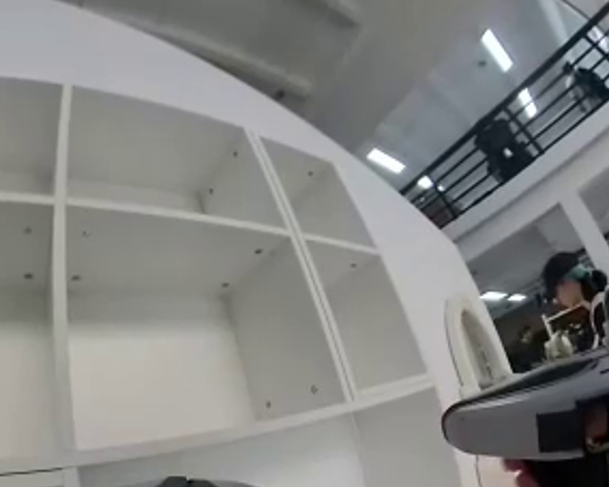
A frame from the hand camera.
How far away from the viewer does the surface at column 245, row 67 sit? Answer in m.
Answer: 4.45
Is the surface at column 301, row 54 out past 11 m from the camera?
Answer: no
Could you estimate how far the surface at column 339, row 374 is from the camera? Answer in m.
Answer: 0.49
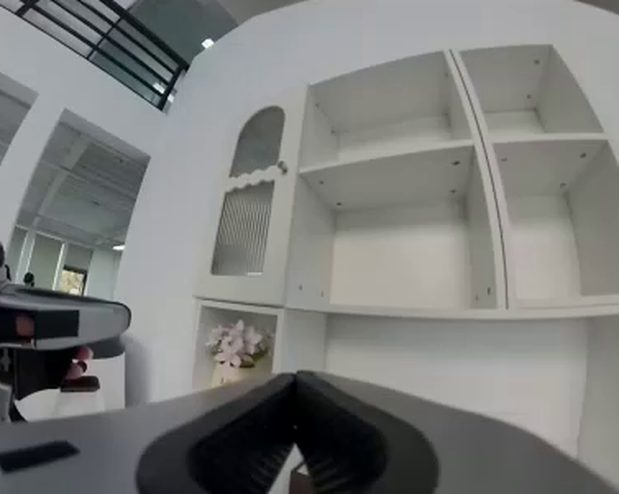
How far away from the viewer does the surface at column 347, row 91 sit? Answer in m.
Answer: 0.67
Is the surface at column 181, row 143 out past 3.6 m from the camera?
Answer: no
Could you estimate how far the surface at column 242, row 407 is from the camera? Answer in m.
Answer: 0.07
